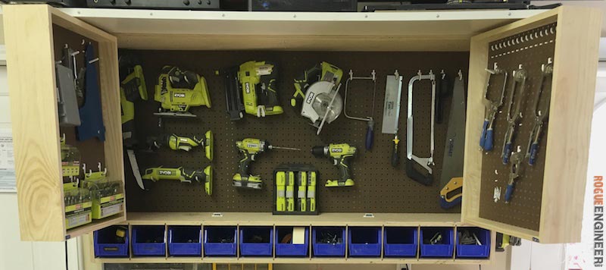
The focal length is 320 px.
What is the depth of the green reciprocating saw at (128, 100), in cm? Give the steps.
Edge pixels: (132, 66), (136, 144)
Real span ≈ 33.1 cm
Span in pixels = √((136 - 132)² + (144 - 66)²) = 78 px
Distance = focal length · real span / span in pixels = 320 · 33.1 / 78 = 135.8 cm
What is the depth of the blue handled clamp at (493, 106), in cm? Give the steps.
Edge pixels: (496, 62), (488, 150)
Real span ≈ 32.8 cm
Span in pixels = √((496 - 488)² + (150 - 62)²) = 88 px
Distance = focal length · real span / span in pixels = 320 · 32.8 / 88 = 119.3 cm
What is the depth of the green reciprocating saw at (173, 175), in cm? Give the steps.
Edge pixels: (142, 178), (212, 178)
Real span ≈ 30.9 cm
Span in pixels = 212 - 142 = 70 px
Distance = focal length · real span / span in pixels = 320 · 30.9 / 70 = 141.3 cm
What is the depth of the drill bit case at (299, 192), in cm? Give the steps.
Edge pixels: (296, 164), (296, 214)
Real span ≈ 21.5 cm
Span in pixels = 214 - 164 = 50 px
Distance = focal length · real span / span in pixels = 320 · 21.5 / 50 = 137.6 cm
